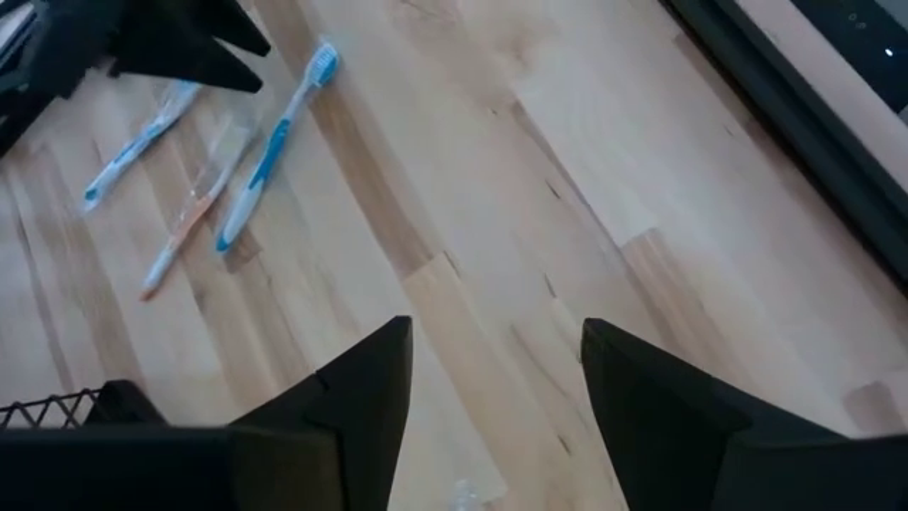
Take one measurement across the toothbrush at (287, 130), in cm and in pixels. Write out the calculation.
True span ≈ 18.1 cm
Opposite edges: (224, 251), (332, 47)
Span in pixels = √((332 - 224)² + (251 - 47)²) = 231 px
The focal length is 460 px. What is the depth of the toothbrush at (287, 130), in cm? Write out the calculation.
Distance from the camera = focal length × true span / span in pixels = 460 × 18.1 / 231 = 36.0 cm
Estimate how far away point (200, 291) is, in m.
0.383
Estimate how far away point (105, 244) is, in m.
0.432
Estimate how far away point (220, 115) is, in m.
0.386
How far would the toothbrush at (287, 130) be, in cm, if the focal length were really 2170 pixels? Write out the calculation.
Distance from the camera = focal length × true span / span in pixels = 2170 × 18.1 / 231 = 170.0 cm
